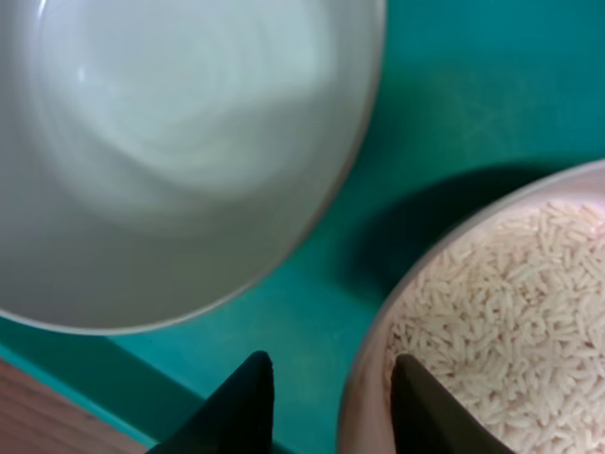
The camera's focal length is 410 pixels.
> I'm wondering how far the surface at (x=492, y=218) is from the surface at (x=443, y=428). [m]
0.062 m
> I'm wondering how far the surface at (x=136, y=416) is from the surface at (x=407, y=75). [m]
0.132 m
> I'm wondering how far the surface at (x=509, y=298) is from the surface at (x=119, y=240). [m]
0.105 m
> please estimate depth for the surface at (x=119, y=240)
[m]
0.112 m
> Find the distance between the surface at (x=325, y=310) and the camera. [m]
0.131 m
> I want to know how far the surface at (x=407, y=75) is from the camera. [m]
0.113 m
